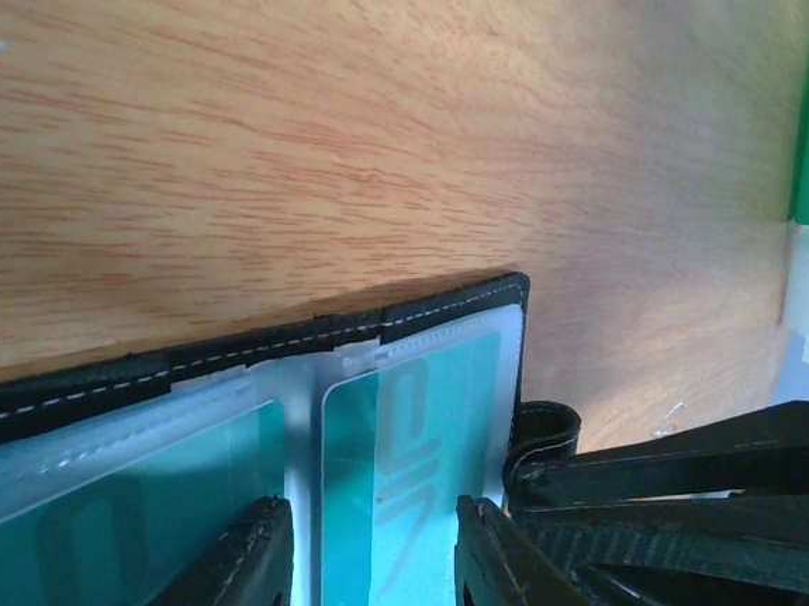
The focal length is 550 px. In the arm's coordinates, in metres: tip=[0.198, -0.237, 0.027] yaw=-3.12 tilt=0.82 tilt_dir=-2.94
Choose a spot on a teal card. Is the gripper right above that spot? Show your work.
Teal card: at (407, 429)
Where the gripper would land: (331, 501)
Error right in the picture ~ 0.021 m
Error up in the picture ~ 0.008 m
Picture right, in the arm's axes = (cos(yaw), sin(yaw)) = (cos(-3.12), sin(-3.12)) = (-1.000, -0.022)
Picture up, in the arm's axes = (-sin(yaw), cos(yaw)) = (0.022, -1.000)
Move = error right * picture right + error up * picture up = 0.021 * (-1.000, -0.022) + 0.008 * (0.022, -1.000) = (-0.021, -0.008) m
New position = tip + move = (0.198, -0.237) + (-0.021, -0.008) = (0.177, -0.245) m
Length of the move = sqrt((-0.021)**2 + (-0.008)**2) = 0.022 m
Lined up (within 0.02 m)? 0.022 >= 0.02, so no
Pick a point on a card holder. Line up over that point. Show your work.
Card holder: at (79, 484)
Where the gripper would land: (331, 501)
Error right in the picture ~ -0.040 m
Error up in the picture ~ 0.021 m
Picture right, in the arm's axes = (cos(yaw), sin(yaw)) = (cos(-3.12), sin(-3.12)) = (-1.000, -0.022)
Picture up, in the arm's axes = (-sin(yaw), cos(yaw)) = (0.022, -1.000)
Move = error right * picture right + error up * picture up = -0.040 * (-1.000, -0.022) + 0.021 * (0.022, -1.000) = (0.040, -0.020) m
New position = tip + move = (0.198, -0.237) + (0.040, -0.020) = (0.238, -0.257) m
Length of the move = sqrt(0.040**2 + (-0.020)**2) = 0.045 m
Already lined up (within 0.02 m)? 0.045 >= 0.02, so no
